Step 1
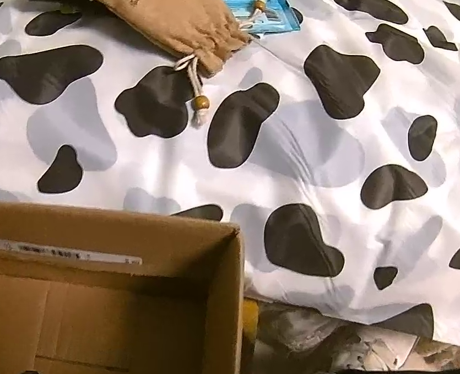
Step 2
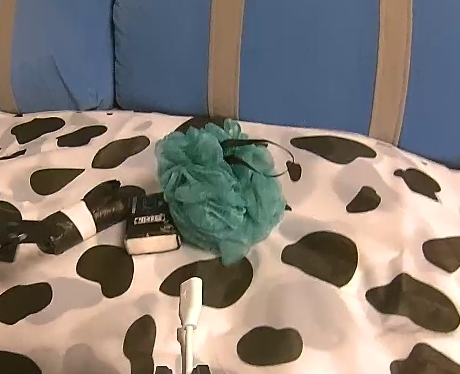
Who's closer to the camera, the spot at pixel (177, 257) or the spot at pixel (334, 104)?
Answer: The spot at pixel (177, 257).
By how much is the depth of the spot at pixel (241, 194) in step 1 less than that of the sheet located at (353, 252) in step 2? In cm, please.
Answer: 5.2 cm.
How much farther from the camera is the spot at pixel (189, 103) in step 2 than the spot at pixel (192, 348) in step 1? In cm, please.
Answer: 24.2 cm.
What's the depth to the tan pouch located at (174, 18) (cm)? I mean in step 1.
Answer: ~33.6 cm.
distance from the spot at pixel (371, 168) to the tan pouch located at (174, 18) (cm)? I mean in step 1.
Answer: ~20.4 cm.
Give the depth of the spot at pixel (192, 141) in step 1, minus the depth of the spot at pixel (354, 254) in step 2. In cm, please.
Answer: -5.0 cm.
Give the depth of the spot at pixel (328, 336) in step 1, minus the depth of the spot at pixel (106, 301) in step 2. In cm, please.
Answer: 17.6 cm.
